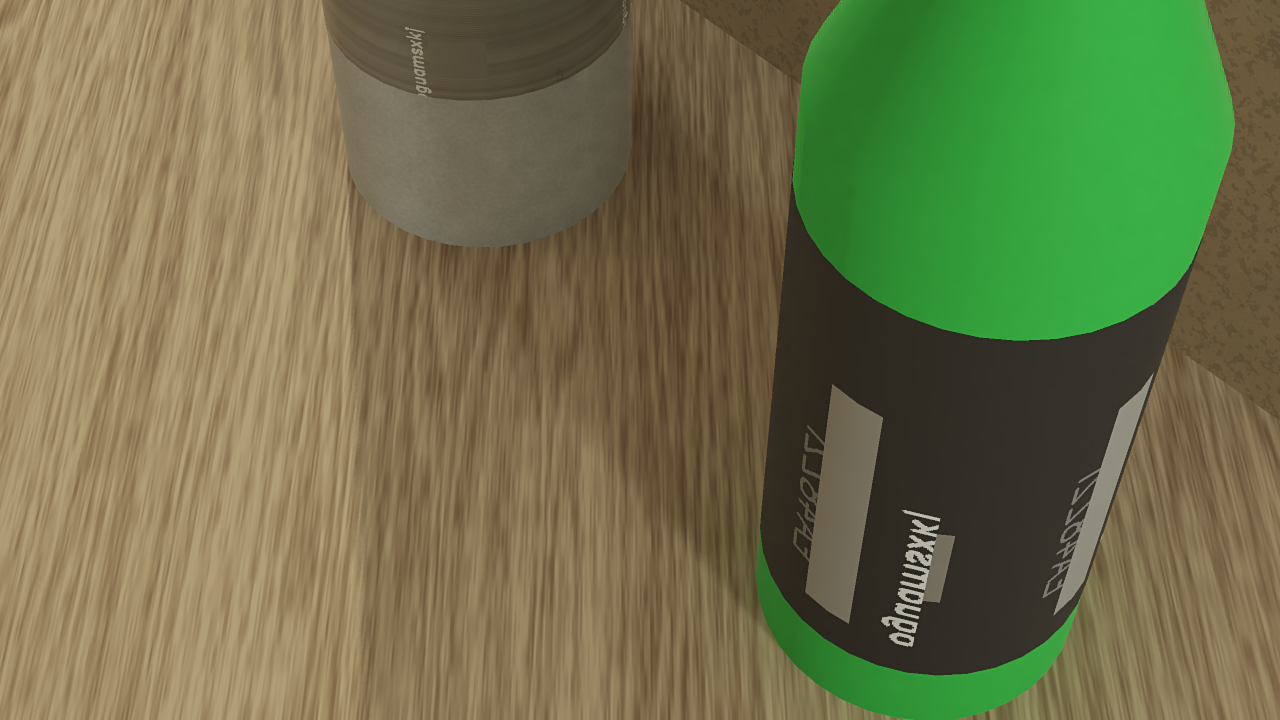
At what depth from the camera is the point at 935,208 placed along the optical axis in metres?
0.230

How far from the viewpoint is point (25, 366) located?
365 millimetres

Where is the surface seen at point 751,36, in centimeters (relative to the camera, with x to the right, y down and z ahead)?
(2.5, -7.1, 42.0)

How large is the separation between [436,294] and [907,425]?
0.142 metres

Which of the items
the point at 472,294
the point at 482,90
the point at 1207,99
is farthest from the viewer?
the point at 472,294

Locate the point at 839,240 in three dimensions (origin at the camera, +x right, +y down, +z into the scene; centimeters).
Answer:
(2.6, -1.5, 24.5)

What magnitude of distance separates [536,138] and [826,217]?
130mm

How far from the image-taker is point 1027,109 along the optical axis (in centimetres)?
22.1

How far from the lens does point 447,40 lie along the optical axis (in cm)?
34.3

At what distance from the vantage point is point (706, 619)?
0.330 meters

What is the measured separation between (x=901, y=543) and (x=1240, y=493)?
0.320 ft

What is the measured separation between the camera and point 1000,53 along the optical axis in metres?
0.219

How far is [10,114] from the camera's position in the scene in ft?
1.342

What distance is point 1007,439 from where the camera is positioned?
0.258 meters

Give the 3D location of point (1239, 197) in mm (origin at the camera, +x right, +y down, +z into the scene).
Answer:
(105, -28, 335)

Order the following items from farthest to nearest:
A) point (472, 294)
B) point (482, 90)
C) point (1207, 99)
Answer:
point (472, 294), point (482, 90), point (1207, 99)

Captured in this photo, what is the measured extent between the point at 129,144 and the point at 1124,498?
21.6 centimetres

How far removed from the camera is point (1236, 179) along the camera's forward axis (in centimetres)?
33.3

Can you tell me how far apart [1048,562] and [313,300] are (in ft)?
0.524

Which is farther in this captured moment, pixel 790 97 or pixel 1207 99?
pixel 790 97

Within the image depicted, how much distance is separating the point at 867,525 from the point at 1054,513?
0.027 meters

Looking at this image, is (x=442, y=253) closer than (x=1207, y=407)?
No

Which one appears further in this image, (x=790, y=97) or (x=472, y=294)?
(x=790, y=97)
